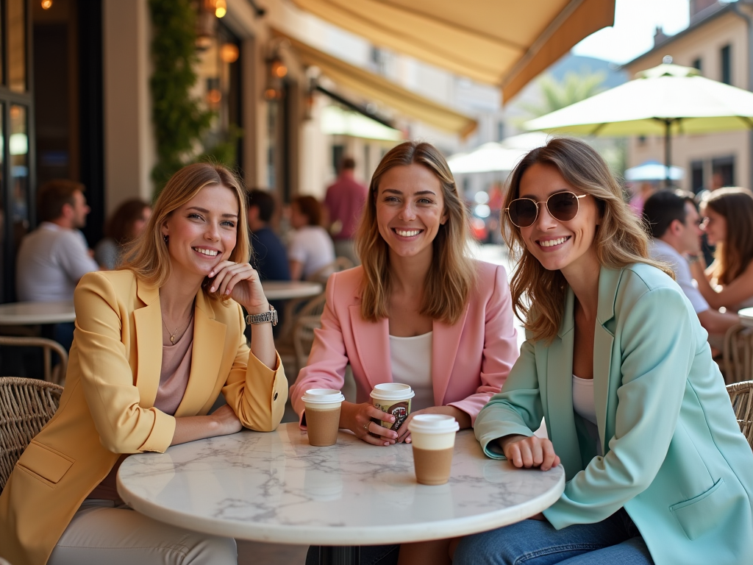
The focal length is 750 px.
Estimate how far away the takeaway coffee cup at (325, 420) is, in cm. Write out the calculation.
Edges: (322, 388), (322, 446)
Physical span: about 14.2 cm
Span in pixels = 446 - 388 = 58 px
Depth = focal length * physical span / span in pixels = 750 * 14.2 / 58 = 183.6 cm
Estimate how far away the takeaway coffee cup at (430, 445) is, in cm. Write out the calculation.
Edges: (433, 413), (433, 485)
Physical span: about 14.7 cm
Span in pixels = 485 - 413 = 72 px
Depth = focal length * physical span / span in pixels = 750 * 14.7 / 72 = 153.1 cm
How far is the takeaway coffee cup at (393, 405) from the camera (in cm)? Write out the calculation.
Edges: (395, 382), (395, 431)
Physical span: about 12.0 cm
Span in pixels = 431 - 382 = 49 px
Depth = focal length * physical span / span in pixels = 750 * 12.0 / 49 = 183.7 cm
